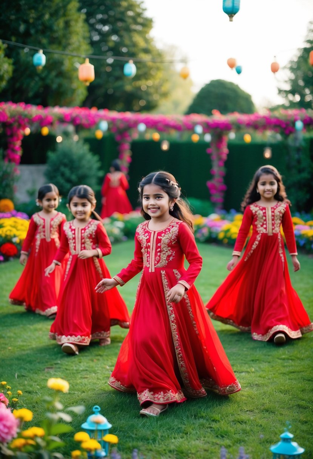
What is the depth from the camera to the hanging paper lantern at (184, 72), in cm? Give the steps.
Edges: (184, 66), (184, 79)
Physical size across the line of sight ≈ 23.1 cm
Size in pixels = 79 − 66 = 13 px
Focal length ≈ 520 px
Distance = focal length × physical size ÷ size in pixels = 520 × 23.1 ÷ 13 = 924.0 cm
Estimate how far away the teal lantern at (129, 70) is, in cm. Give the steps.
Edges: (130, 59), (130, 77)
Physical size across the line of sight ≈ 28.9 cm
Size in pixels = 77 − 59 = 18 px
Distance = focal length × physical size ÷ size in pixels = 520 × 28.9 ÷ 18 = 834.9 cm
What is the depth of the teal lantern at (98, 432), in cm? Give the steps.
Edges: (89, 415), (106, 456)
Physical size across the line of sight ≈ 22.1 cm
Size in pixels = √((106 − 89)² + (456 − 415)²) = 44 px
Distance = focal length × physical size ÷ size in pixels = 520 × 22.1 ÷ 44 = 261.2 cm
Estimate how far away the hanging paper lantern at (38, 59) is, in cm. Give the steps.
Edges: (39, 49), (39, 70)
Physical size across the line of sight ≈ 31.2 cm
Size in pixels = 70 − 49 = 21 px
Distance = focal length × physical size ÷ size in pixels = 520 × 31.2 ÷ 21 = 772.6 cm
